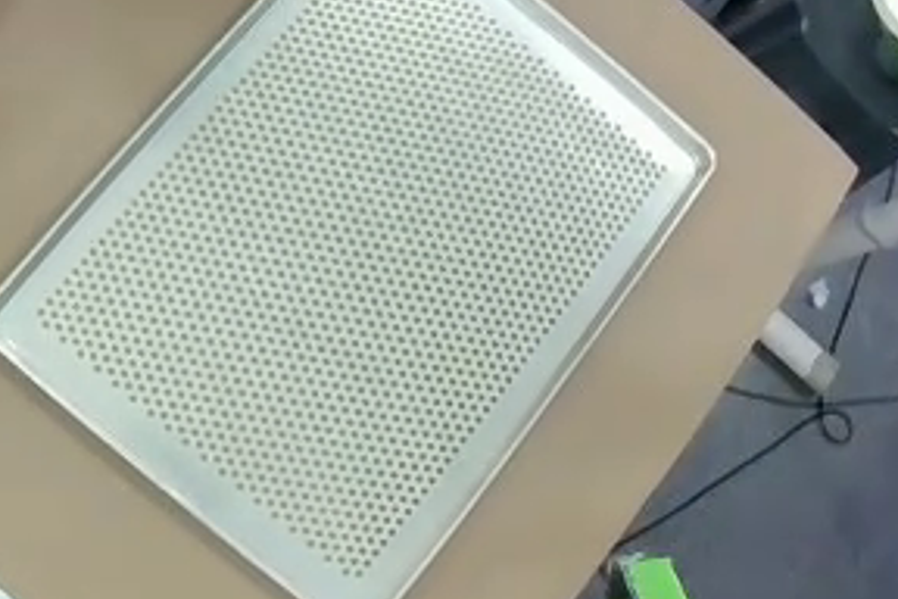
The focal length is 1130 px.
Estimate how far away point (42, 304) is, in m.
0.68
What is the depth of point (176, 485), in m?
0.67
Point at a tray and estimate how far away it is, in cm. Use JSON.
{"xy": [322, 294], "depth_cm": 70.2}
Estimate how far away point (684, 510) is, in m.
1.62
